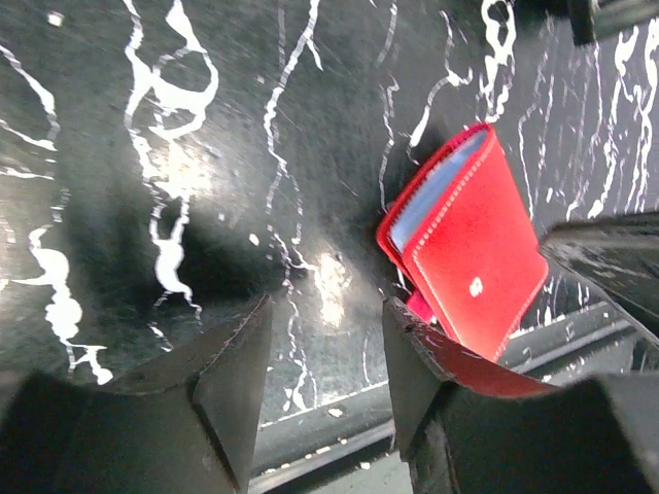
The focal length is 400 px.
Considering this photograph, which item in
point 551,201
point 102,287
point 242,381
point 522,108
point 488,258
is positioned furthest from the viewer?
point 551,201

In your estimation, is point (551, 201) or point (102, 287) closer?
point (102, 287)

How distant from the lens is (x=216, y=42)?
130mm

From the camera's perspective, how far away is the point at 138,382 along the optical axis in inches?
2.57

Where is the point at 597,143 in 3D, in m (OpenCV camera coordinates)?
(0.178, -0.072, 0.265)

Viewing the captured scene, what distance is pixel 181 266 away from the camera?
138mm

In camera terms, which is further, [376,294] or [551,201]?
[551,201]

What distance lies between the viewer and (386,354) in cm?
13.8

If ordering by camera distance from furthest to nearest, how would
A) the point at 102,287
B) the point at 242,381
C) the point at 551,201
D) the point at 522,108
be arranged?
the point at 551,201 > the point at 522,108 > the point at 102,287 > the point at 242,381

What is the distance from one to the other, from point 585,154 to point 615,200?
0.201 ft

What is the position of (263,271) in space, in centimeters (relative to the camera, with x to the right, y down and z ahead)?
(-2.6, 0.8, 15.5)

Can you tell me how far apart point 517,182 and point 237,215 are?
0.16m

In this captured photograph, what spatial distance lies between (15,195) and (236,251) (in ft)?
0.22

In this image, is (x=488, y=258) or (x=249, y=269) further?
(x=488, y=258)

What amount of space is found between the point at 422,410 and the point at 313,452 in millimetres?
134

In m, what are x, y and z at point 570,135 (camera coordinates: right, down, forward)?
(0.149, -0.072, 0.246)

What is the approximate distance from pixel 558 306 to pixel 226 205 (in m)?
0.25

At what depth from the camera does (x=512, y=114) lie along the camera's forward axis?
21.3 centimetres

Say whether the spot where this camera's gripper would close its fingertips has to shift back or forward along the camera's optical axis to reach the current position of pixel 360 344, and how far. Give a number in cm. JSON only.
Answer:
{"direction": "forward", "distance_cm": 4.1}

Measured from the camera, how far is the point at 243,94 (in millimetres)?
137

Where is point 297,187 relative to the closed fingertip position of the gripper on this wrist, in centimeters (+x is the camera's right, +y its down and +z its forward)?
(-1.1, -4.4, 0.6)

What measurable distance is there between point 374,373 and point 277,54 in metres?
0.15

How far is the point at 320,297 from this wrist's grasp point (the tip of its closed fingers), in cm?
2.3

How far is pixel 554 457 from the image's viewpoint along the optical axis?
4.3 cm

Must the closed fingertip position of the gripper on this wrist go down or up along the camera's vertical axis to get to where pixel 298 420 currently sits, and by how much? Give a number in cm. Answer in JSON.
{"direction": "down", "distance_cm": 5.9}

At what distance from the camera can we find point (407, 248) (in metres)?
0.15

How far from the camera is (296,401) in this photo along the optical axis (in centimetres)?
17.6
